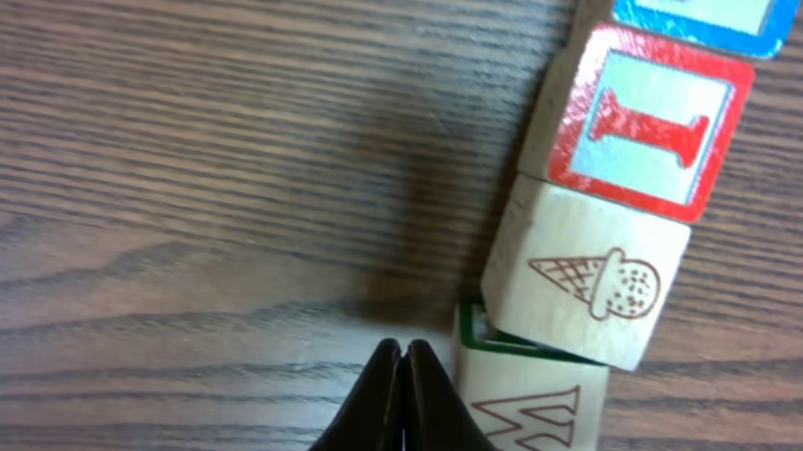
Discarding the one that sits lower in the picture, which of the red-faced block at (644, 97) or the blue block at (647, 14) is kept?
The blue block

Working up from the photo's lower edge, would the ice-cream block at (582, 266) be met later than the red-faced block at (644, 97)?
No

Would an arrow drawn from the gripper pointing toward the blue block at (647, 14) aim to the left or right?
Right

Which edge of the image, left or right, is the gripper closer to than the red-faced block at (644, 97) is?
Left

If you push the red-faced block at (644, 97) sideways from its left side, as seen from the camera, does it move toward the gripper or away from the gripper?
Away from the gripper

